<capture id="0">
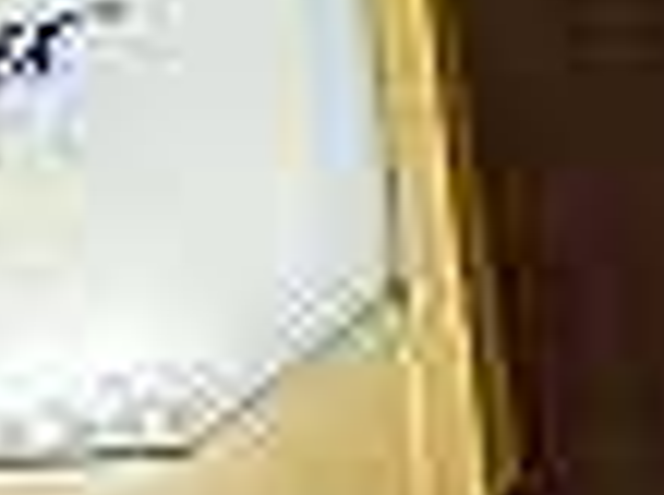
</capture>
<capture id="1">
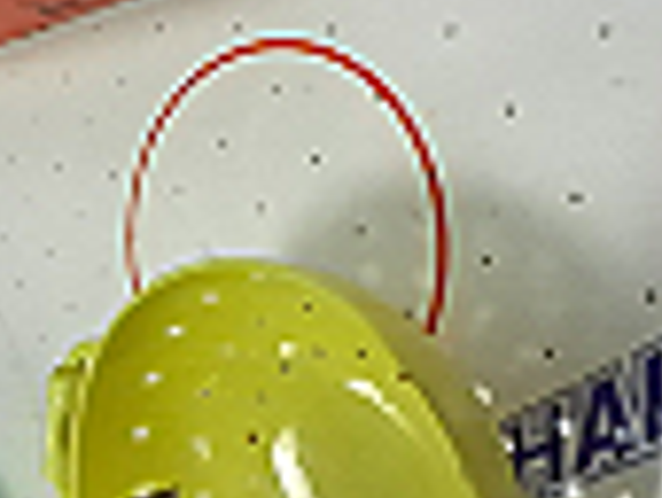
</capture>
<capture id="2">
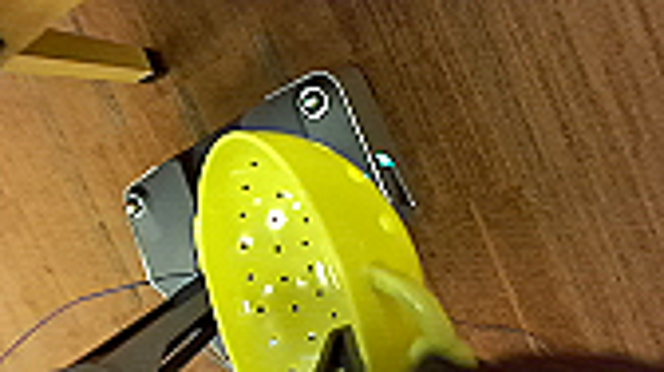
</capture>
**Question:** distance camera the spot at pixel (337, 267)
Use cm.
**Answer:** 12.6 centimetres

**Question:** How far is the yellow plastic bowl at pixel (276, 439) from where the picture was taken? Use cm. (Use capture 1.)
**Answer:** 19.8 centimetres

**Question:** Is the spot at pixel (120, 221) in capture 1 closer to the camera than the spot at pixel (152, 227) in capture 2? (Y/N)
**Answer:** Y

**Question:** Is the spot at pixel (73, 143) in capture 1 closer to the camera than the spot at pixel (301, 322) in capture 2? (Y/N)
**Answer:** N

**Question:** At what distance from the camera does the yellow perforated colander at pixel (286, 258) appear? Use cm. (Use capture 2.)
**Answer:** 20.9 centimetres

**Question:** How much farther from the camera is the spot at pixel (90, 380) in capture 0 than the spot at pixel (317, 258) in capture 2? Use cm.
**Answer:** 9.0 centimetres

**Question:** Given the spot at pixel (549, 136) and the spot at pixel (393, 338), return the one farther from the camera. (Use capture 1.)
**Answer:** the spot at pixel (549, 136)

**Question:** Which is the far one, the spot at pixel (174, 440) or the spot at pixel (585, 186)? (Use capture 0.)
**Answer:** the spot at pixel (585, 186)

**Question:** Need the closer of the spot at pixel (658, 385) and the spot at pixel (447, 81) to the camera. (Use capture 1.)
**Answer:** the spot at pixel (658, 385)

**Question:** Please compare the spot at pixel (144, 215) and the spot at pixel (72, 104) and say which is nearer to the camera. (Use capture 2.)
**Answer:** the spot at pixel (144, 215)

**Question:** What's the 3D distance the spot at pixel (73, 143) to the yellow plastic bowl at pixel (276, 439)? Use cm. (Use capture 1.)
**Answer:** 14.9 centimetres

